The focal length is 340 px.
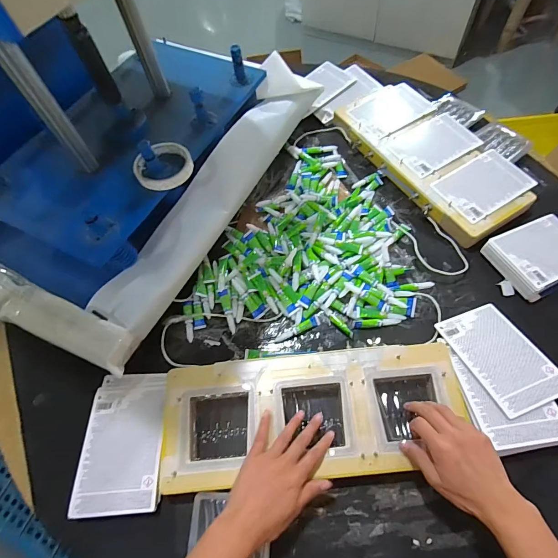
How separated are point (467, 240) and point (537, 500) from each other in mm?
415

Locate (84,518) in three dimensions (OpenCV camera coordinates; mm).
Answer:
(-259, 321, 451)

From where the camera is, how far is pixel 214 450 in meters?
0.467

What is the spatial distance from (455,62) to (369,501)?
2606 millimetres

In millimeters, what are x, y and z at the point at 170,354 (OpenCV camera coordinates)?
(-178, 127, 565)

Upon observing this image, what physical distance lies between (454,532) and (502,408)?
0.175m

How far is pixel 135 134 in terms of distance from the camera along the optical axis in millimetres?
607

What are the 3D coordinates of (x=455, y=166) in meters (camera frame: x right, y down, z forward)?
(0.349, -0.220, 0.667)

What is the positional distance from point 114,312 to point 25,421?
227mm

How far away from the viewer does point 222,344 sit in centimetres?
57.0

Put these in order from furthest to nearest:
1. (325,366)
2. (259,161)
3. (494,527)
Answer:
1. (259,161)
2. (325,366)
3. (494,527)

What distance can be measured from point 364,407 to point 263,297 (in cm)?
24.2

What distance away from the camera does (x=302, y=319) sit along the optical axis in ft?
1.879

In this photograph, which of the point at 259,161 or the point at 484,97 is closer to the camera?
the point at 259,161

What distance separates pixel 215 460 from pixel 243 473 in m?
0.067

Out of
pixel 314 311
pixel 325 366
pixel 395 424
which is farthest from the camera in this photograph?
pixel 314 311

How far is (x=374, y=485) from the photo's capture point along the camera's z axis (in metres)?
0.455

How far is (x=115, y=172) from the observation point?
57.7 centimetres

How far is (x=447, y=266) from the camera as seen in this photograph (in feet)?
2.001

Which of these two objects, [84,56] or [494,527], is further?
[84,56]

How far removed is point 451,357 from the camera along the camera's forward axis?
0.509 metres

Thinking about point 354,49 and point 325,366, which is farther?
point 354,49

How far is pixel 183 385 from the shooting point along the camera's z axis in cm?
50.5
